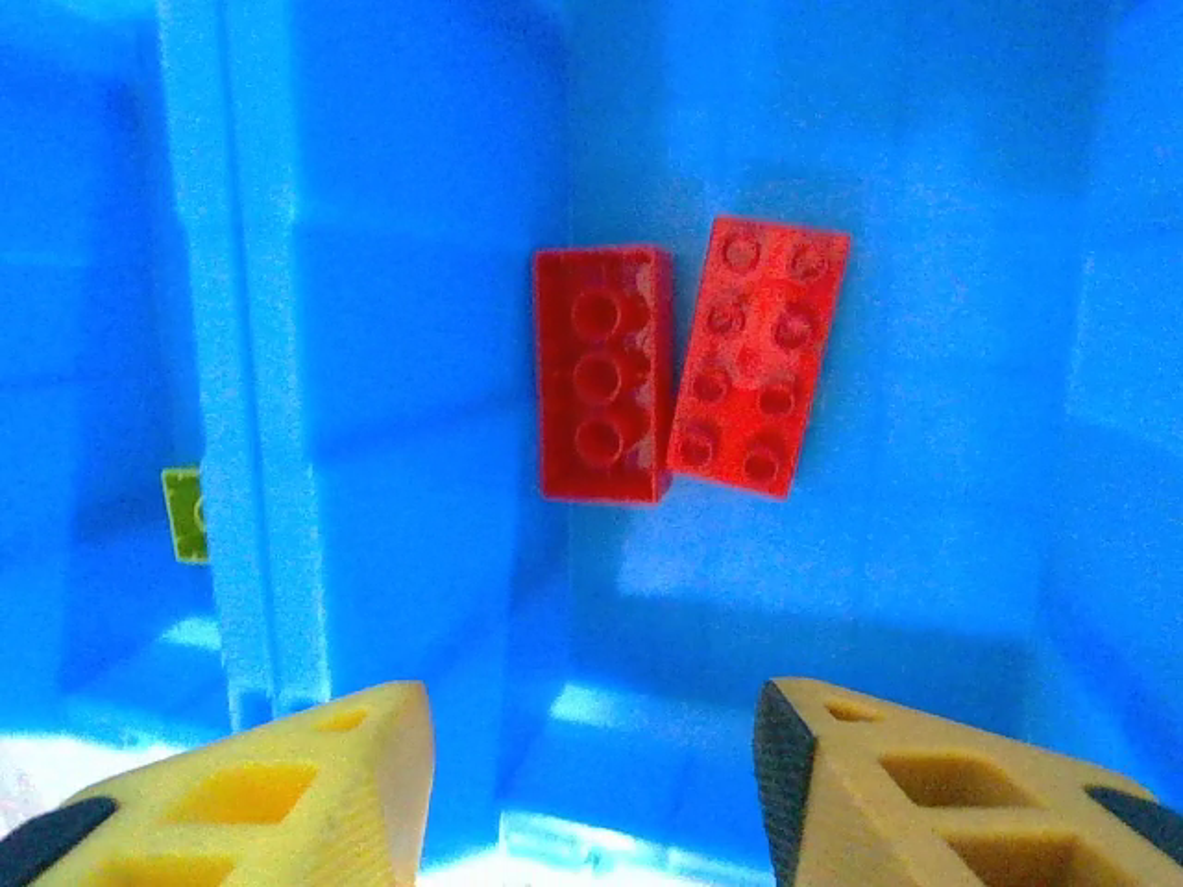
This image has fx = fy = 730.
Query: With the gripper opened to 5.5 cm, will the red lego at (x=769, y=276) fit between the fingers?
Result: Yes.
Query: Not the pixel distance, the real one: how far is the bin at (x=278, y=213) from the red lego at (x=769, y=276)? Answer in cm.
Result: A straight line from the bin at (x=278, y=213) to the red lego at (x=769, y=276) would be 10.9 cm long.
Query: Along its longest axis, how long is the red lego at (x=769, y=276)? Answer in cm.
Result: From one end to the other, the red lego at (x=769, y=276) is roughly 6.3 cm.
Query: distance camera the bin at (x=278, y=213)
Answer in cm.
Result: The photo places the bin at (x=278, y=213) at a depth of 10.7 cm.
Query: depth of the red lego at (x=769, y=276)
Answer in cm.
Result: The scene depth at the red lego at (x=769, y=276) is 17.0 cm.
